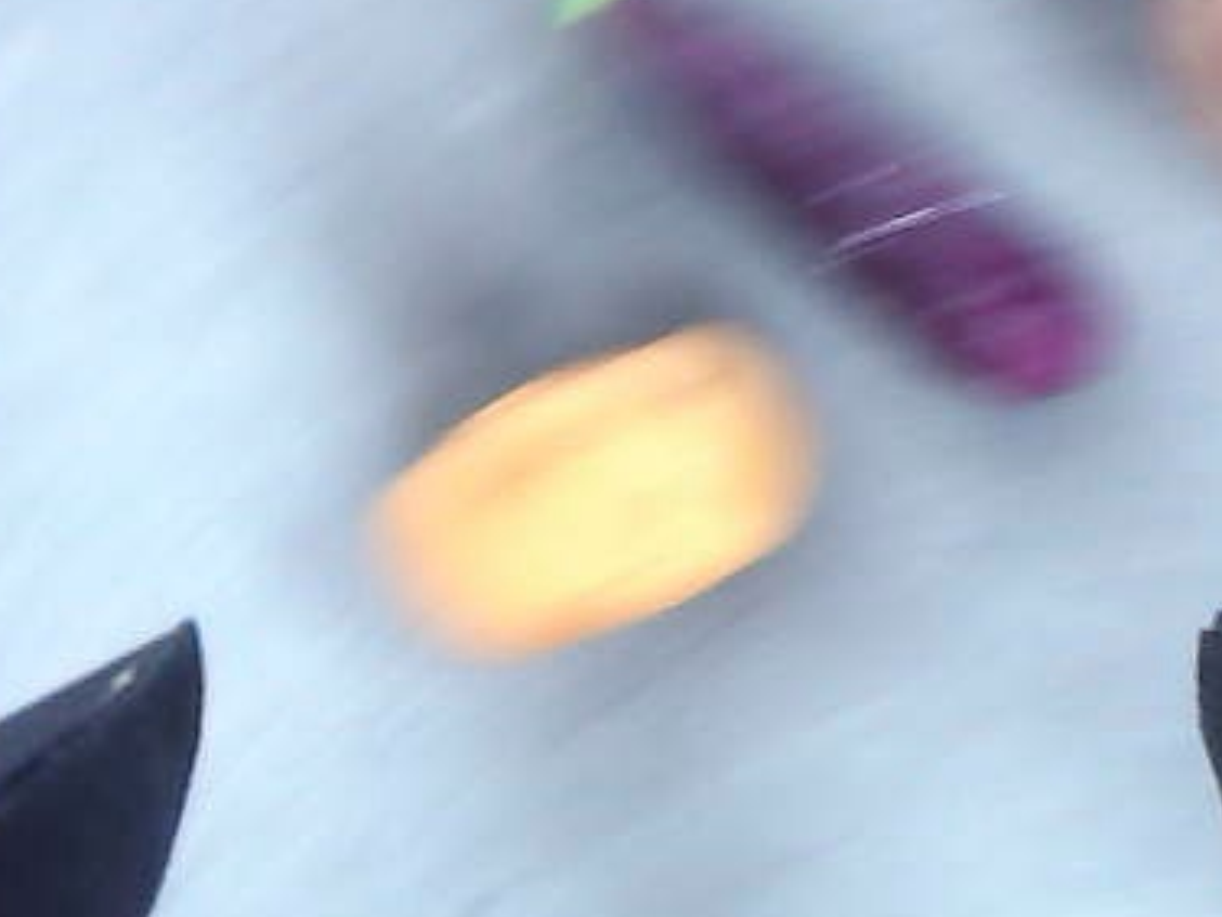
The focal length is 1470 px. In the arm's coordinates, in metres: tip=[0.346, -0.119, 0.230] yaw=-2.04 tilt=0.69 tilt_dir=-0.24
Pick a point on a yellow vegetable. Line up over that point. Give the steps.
Yellow vegetable: at (622, 482)
Going straight down, the gripper lands at: (890, 775)
Offset right in the picture: about -0.048 m
Offset up in the picture: about 0.057 m
Picture right, in the arm's axes = (cos(yaw), sin(yaw)) = (cos(-2.04), sin(-2.04)) = (-0.452, -0.892)
Picture up, in the arm's axes = (-sin(yaw), cos(yaw)) = (0.892, -0.452)
Move = offset right * picture right + offset up * picture up = -0.048 * (-0.452, -0.892) + 0.057 * (0.892, -0.452) = (0.073, 0.017) m
Target = tip + move = (0.346, -0.119) + (0.073, 0.017) = (0.419, -0.102) m
Length of the move = sqrt(0.073^2 + 0.017^2) = 0.075 m
Lined up before moving (within 0.02 m)? 0.075 >= 0.02, so no
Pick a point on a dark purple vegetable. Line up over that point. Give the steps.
Dark purple vegetable: at (911, 229)
Going straight down, the gripper lands at: (890, 775)
Offset right in the picture: about 0.015 m
Offset up in the picture: about 0.113 m
Picture right, in the arm's axes = (cos(yaw), sin(yaw)) = (cos(-2.04), sin(-2.04)) = (-0.452, -0.892)
Picture up, in the arm's axes = (-sin(yaw), cos(yaw)) = (0.892, -0.452)
Move = offset right * picture right + offset up * picture up = 0.015 * (-0.452, -0.892) + 0.113 * (0.892, -0.452) = (0.094, -0.064) m
Target = tip + move = (0.346, -0.119) + (0.094, -0.064) = (0.440, -0.183) m
Length of the move = sqrt(0.094^2 + (-0.064)^2) = 0.114 m
Lined up before moving (within 0.02 m)? 0.114 >= 0.02, so no
